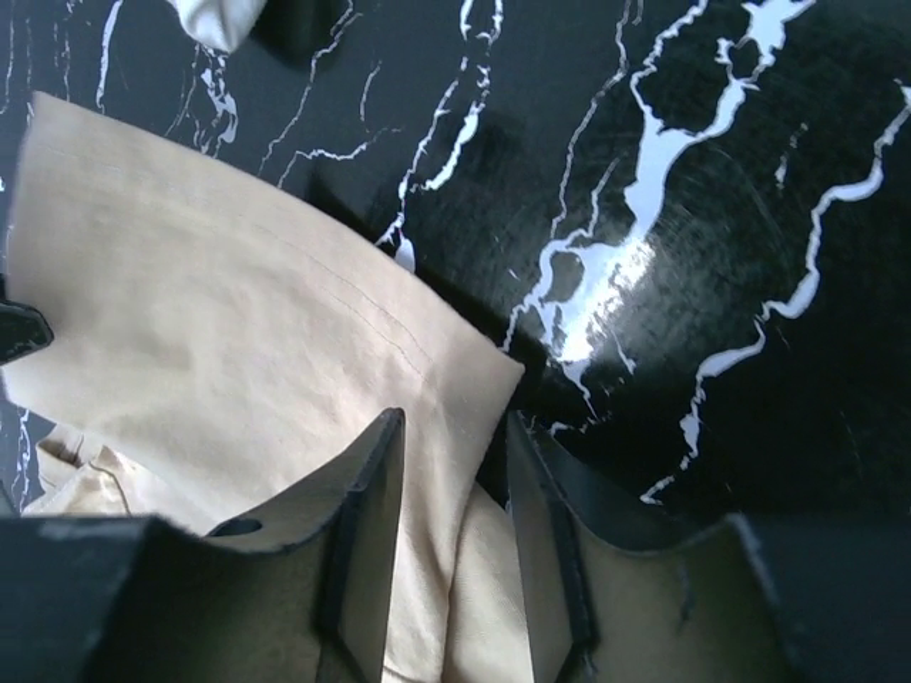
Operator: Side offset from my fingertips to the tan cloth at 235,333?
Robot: That's 7.5 cm to the left.
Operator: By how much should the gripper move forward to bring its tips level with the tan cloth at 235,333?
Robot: 4.5 cm forward.
